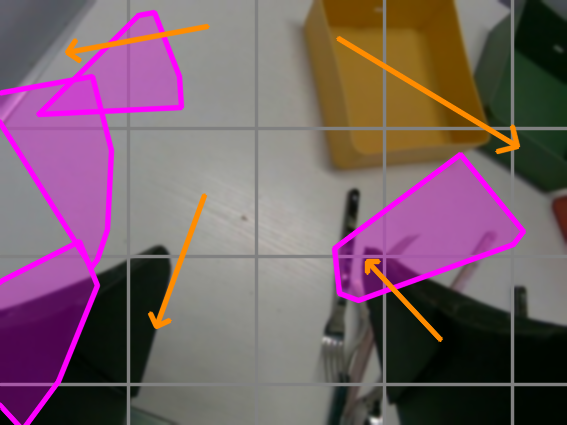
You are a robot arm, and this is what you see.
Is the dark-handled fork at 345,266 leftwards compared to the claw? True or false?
False.
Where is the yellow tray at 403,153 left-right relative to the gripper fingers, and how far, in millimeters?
146 mm right.
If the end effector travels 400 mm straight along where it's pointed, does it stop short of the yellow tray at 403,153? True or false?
False.
